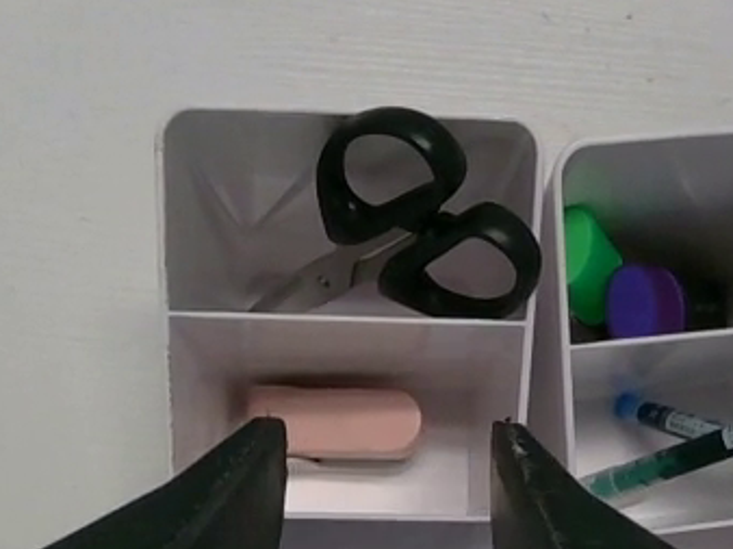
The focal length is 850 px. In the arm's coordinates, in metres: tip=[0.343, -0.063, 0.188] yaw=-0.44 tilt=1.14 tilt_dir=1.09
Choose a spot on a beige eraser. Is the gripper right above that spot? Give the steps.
Beige eraser: at (332, 422)
Going straight down, the gripper lands at: (364, 505)
Offset right in the picture ≈ -0.012 m
Offset up in the picture ≈ 0.024 m
Picture right, in the arm's axes = (cos(yaw), sin(yaw)) = (cos(-0.44), sin(-0.44)) = (0.905, -0.426)
Picture up, in the arm's axes = (-sin(yaw), cos(yaw)) = (0.426, 0.905)
Move = offset right * picture right + offset up * picture up = -0.012 * (0.905, -0.426) + 0.024 * (0.426, 0.905) = (-0.001, 0.027) m
New position = tip + move = (0.343, -0.063) + (-0.001, 0.027) = (0.342, -0.036) m
Length of the move = sqrt((-0.001)^2 + 0.027^2) = 0.027 m
Lined up (within 0.02 m)? 0.027 >= 0.02, so no
